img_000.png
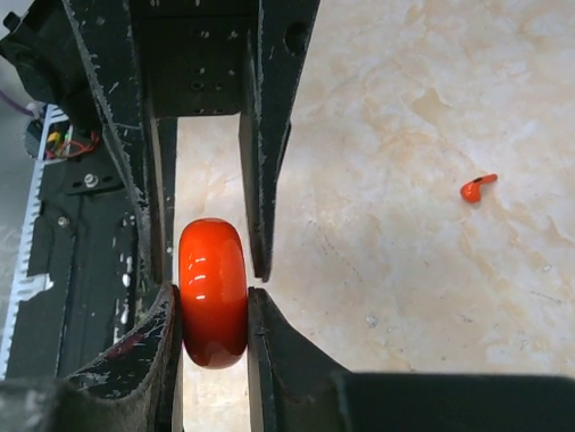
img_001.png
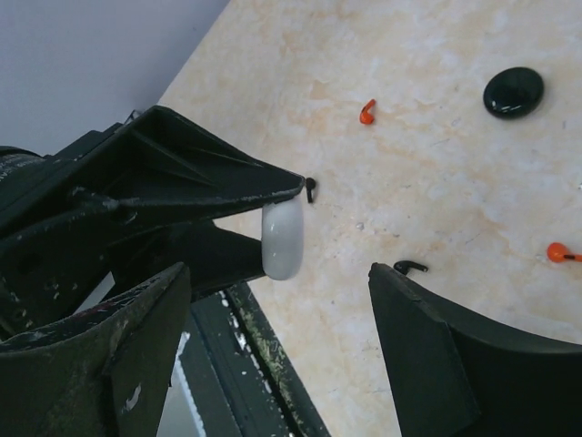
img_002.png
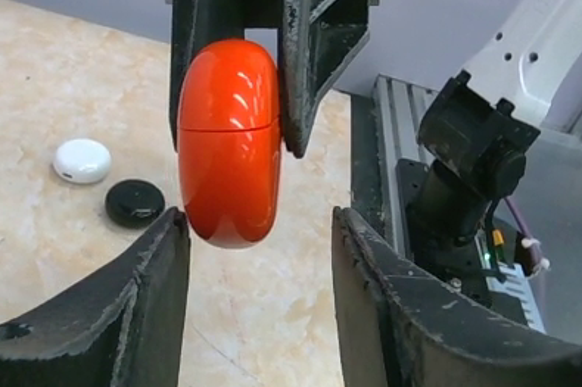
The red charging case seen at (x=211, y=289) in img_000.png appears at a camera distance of 12.5 cm.
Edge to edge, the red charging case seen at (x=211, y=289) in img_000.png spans 2.0 cm.
